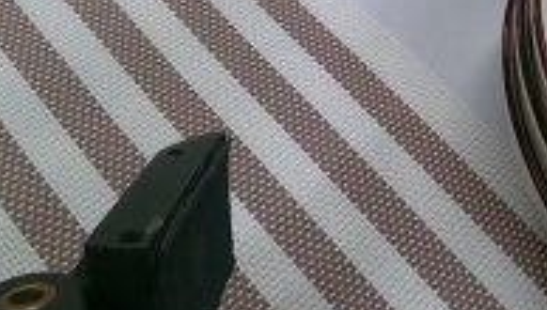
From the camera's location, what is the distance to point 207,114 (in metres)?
0.171

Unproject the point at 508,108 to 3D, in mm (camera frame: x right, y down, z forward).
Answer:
(56, -11, 141)

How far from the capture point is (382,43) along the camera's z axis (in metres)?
0.186

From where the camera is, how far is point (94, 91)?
17.3 cm

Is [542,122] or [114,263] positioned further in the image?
[542,122]

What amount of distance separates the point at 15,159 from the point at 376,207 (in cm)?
9.3

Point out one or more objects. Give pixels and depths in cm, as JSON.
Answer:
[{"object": "striped placemat", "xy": [4, 46], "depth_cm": 17.8}]

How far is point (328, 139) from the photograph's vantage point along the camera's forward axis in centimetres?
17.0

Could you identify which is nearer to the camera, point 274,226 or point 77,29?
point 274,226

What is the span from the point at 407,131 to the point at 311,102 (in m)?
0.029

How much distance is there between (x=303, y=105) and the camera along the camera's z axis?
174 mm

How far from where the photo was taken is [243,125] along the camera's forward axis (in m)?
0.170

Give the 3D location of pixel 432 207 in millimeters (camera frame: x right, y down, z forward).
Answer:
(43, 14, 162)

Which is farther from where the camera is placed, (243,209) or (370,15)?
(370,15)

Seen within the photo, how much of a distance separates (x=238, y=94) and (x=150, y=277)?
0.363 feet

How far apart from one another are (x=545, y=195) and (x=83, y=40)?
0.131 m

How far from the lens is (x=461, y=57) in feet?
0.609

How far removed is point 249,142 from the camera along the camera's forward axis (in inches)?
6.62
